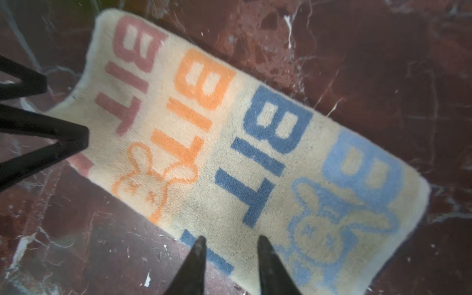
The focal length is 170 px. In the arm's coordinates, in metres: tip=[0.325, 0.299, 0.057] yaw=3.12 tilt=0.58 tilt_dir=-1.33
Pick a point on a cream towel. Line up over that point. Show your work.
Cream towel: at (222, 159)
Spot straight below the gripper: (233, 227)
Offset right in the picture: about -0.009 m
Offset up in the picture: about 0.046 m
Picture right, in the arm's axes = (cos(yaw), sin(yaw)) = (cos(3.12), sin(3.12)) = (-1.000, 0.022)
Picture up, in the arm's axes = (-sin(yaw), cos(yaw)) = (-0.022, -1.000)
Move = offset right * picture right + offset up * picture up = -0.009 * (-1.000, 0.022) + 0.046 * (-0.022, -1.000) = (0.008, -0.046) m
New position = tip + move = (0.325, 0.299) + (0.008, -0.046) = (0.333, 0.253) m
Length of the move = sqrt(0.008^2 + (-0.046)^2) = 0.047 m
Lined up before moving (within 0.02 m)? 0.047 >= 0.02, so no
